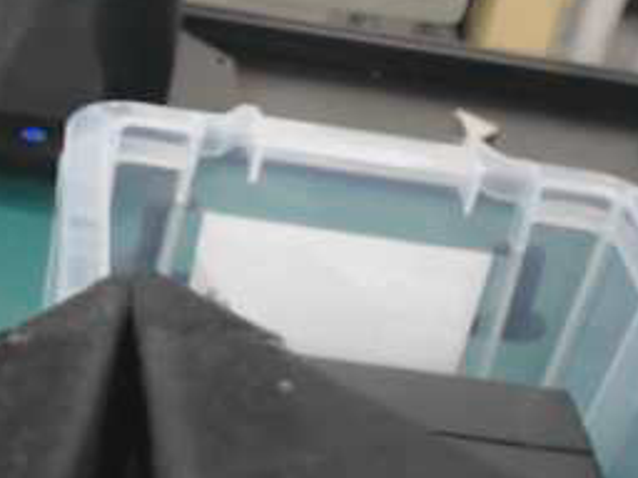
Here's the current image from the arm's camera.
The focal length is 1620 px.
Q1. Would you say the spot at (x=365, y=369) or the spot at (x=21, y=377) is farther from the camera?
A1. spot at (x=365, y=369)

Q2. Would you say the spot at (x=173, y=31) or the spot at (x=250, y=58) is farther from the camera?
A2. spot at (x=250, y=58)

Q3. Would you say the spot at (x=198, y=379) or the spot at (x=115, y=240) is farther from the camera?
A3. spot at (x=115, y=240)

Q4. Let me know the depth of the spot at (x=180, y=407). In inches, please. Roughly is fine.
A4. 4

Q5. How far apart, point to point, are the spot at (x=21, y=377) and the spot at (x=250, y=58) in inches? Roughly is fine.
A5. 33

Q6. Tell me the distance between the spot at (x=365, y=369) and the spot at (x=198, y=379). In inches, please. Roughly is fine.
A6. 15

Q7. For the log: distance between the spot at (x=180, y=407) and the spot at (x=173, y=31) in inches? Roughly is fine.
A7. 28

